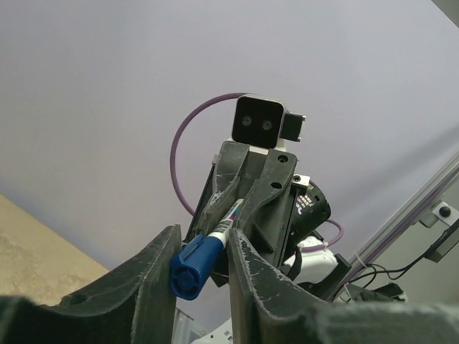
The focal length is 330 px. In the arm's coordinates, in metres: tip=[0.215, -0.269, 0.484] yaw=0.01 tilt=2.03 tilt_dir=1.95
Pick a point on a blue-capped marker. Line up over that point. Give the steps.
Blue-capped marker: pixel (192, 262)
Going straight down, the gripper lands at: (203, 234)
Error right in the image ≈ -0.004 m
Error up in the image ≈ -0.032 m
Image right, in the arm's axes = (cos(yaw), sin(yaw)) = (cos(0.01), sin(0.01)) = (1.000, 0.010)
Image up, in the arm's axes = (-sin(yaw), cos(yaw)) = (-0.010, 1.000)
Move = error right × image right + error up × image up = -0.004 × (1.000, 0.010) + (-0.032) × (-0.010, 1.000) = (-0.004, -0.032) m
Target = tip + move = (0.215, -0.269) + (-0.004, -0.032) = (0.211, -0.301) m
Distance to move = √((-0.004)² + (-0.032)²) = 0.032 m
Lined up to begin with (within 0.02 m)? 0.032 ≥ 0.02, so no
